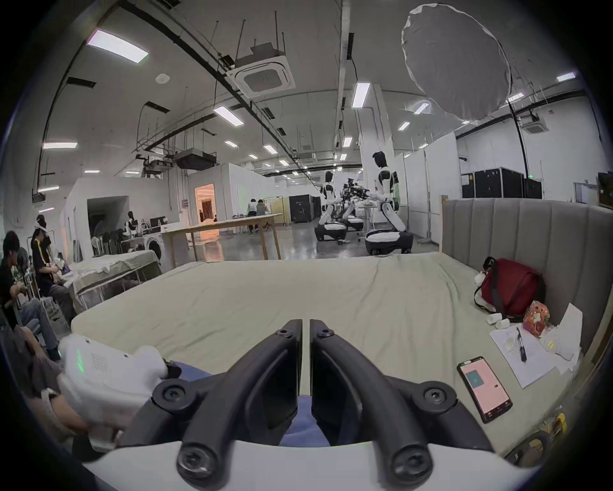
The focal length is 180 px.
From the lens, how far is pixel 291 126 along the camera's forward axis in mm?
7667

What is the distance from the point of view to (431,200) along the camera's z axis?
270.6 cm

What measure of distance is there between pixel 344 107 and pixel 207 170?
634.0cm

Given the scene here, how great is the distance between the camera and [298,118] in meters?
6.92

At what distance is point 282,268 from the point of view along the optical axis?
41.81 inches

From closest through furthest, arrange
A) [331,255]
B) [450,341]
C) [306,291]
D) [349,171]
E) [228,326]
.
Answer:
[450,341]
[228,326]
[306,291]
[331,255]
[349,171]

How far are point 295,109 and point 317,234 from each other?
5926mm

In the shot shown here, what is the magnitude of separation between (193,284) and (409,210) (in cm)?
426.8

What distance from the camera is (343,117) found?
6.35m

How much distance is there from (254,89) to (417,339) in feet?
13.49

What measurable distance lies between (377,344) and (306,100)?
7820 mm

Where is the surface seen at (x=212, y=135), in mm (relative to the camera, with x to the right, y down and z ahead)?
(-4612, -5418, 7033)

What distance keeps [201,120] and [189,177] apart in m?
4.05

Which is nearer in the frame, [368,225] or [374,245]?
[374,245]

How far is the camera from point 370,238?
2.53 m

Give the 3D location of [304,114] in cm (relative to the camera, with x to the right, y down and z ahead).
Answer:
(-9.3, -574.3, 661.2)

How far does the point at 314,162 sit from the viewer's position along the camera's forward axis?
8.62 m

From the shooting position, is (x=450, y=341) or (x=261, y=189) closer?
(x=450, y=341)

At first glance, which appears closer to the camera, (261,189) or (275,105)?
(275,105)

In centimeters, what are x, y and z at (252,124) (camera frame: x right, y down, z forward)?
(-241.7, -543.6, 673.6)

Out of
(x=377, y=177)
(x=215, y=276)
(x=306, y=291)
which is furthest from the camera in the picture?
(x=377, y=177)

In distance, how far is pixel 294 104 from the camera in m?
5.80

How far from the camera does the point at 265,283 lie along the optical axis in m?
0.85
